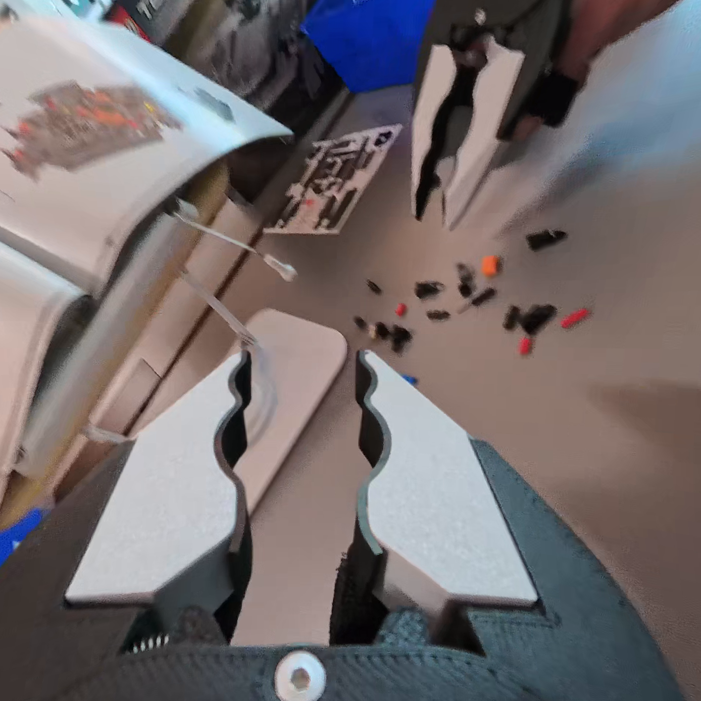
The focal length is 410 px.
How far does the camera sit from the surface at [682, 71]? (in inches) 13.2 in
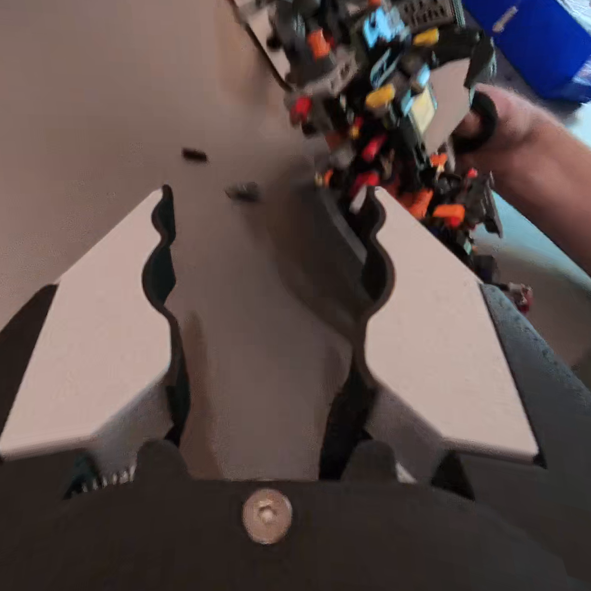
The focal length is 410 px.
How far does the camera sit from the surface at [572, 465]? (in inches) 2.6 in
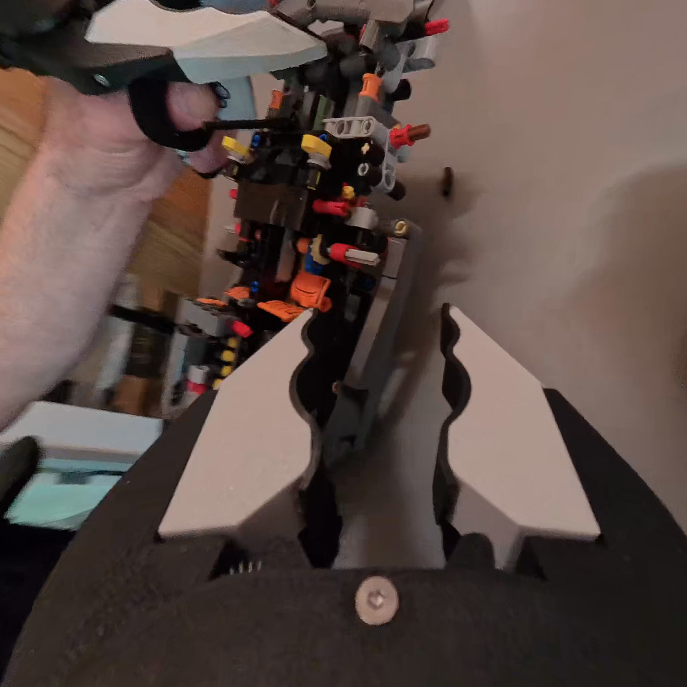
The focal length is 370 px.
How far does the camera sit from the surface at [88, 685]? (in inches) 1.8 in
